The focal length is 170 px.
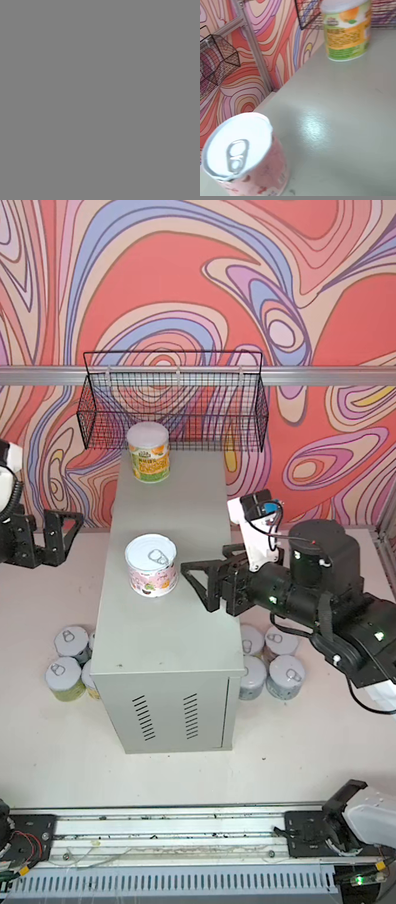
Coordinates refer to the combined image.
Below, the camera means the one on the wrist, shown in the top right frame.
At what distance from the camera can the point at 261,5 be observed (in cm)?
71.8

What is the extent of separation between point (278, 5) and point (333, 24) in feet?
1.505

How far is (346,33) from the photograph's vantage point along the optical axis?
299 mm

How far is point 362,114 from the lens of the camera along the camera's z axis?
0.227 metres

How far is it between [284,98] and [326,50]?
149 millimetres

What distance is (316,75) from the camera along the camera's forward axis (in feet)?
1.044

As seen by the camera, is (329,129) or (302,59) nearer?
(329,129)

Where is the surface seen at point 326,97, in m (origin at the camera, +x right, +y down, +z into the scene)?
(0.041, 0.001, 0.268)

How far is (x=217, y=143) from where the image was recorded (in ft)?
0.511

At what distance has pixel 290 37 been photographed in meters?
0.734

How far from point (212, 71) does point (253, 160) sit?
0.678 m

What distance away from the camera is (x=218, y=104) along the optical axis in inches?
30.19

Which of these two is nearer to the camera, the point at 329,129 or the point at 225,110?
the point at 329,129

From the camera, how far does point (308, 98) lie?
0.277 metres

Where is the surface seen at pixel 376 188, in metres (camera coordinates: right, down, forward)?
(0.070, 0.077, 0.159)

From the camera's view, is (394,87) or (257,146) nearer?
(257,146)

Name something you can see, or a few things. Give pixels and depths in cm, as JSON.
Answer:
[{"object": "pink can", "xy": [247, 160], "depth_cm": 13.4}]

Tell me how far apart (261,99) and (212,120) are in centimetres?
31.8
